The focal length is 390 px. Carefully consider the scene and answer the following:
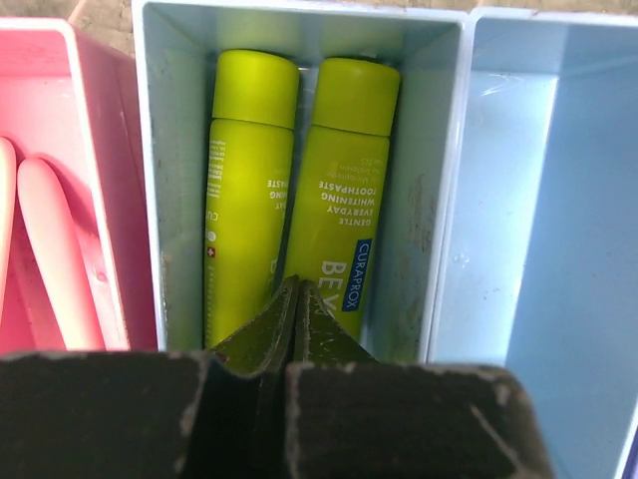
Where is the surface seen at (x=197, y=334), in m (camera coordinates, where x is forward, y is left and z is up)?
(0.139, 0.043, -0.033)

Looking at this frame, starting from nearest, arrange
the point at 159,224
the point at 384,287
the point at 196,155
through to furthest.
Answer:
the point at 159,224, the point at 196,155, the point at 384,287

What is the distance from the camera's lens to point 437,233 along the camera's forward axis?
0.10m

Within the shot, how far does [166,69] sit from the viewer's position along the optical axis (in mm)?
97

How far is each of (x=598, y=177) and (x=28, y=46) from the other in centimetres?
18.0

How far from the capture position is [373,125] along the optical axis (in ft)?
0.41

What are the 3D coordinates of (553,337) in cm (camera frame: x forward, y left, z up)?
(16.2, -9.9, -4.0)

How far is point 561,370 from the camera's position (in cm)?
15.7

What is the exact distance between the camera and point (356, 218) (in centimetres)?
13.2

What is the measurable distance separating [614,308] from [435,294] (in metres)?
0.08

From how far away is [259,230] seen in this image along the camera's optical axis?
0.13 metres

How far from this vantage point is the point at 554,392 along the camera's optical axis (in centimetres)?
16.2

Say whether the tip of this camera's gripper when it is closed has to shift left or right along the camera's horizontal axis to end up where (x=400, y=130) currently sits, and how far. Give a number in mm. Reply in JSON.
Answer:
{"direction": "right", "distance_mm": 34}

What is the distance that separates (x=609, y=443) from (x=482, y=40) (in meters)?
0.14

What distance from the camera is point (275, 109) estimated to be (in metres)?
0.12

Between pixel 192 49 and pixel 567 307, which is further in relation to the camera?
pixel 567 307

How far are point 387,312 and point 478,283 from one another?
0.204 ft

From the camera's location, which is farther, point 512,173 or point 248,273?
point 512,173

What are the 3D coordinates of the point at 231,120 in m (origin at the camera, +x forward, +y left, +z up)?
(0.123, 0.027, 0.038)

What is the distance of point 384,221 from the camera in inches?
5.88

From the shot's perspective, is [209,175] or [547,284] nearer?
[209,175]

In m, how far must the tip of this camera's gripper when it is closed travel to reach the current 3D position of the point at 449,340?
0.09

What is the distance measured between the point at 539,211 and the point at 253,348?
0.15 m

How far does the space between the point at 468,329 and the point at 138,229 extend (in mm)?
152

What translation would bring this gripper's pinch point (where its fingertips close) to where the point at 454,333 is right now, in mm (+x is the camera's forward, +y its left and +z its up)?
(38, -71, -26)

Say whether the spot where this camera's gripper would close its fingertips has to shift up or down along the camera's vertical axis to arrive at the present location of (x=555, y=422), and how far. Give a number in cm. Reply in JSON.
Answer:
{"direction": "down", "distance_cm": 5.8}

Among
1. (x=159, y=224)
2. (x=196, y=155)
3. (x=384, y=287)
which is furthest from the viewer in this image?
(x=384, y=287)
